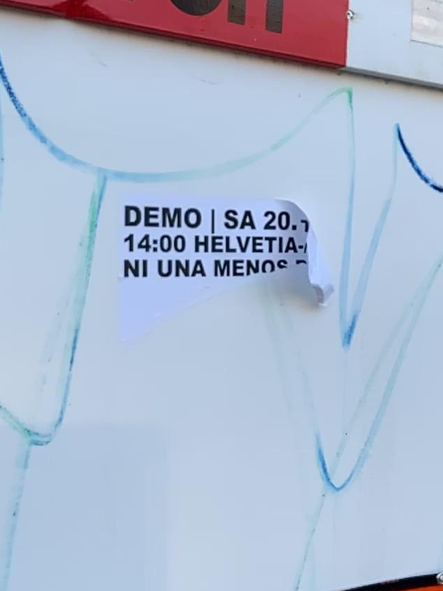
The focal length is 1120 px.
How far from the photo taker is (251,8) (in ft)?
3.67

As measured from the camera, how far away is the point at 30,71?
3.33 feet

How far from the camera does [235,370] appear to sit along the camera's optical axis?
45.3 inches

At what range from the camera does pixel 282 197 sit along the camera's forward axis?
1.17 metres

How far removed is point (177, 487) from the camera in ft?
3.66

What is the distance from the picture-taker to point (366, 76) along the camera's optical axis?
1221mm

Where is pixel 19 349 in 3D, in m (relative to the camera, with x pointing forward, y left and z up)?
(1.02, 0.18, -0.05)

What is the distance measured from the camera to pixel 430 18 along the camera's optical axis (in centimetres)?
125

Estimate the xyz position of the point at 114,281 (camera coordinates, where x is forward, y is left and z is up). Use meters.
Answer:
(1.07, 0.10, 0.01)

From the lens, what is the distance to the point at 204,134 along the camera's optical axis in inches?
43.9

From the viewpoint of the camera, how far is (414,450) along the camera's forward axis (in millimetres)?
1293

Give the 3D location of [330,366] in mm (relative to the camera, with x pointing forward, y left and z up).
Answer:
(1214, -118, -76)
